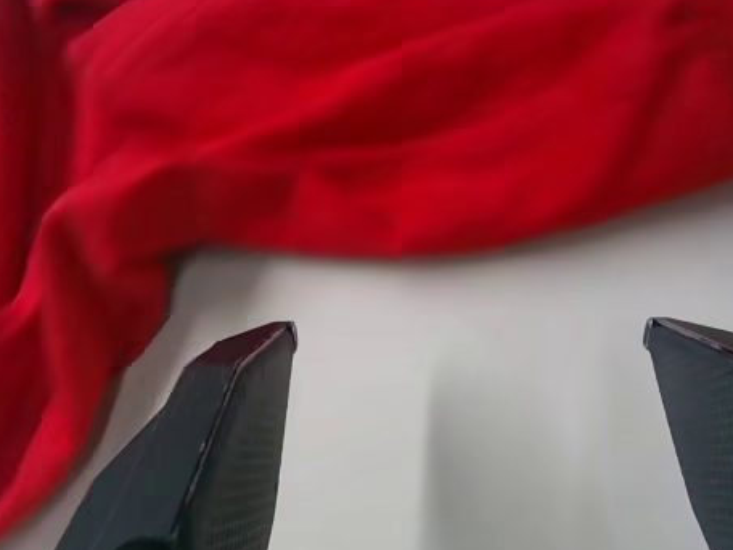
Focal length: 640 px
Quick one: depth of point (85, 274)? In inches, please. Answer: 6.1
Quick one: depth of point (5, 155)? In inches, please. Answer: 7.7
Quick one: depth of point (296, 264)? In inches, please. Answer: 6.4
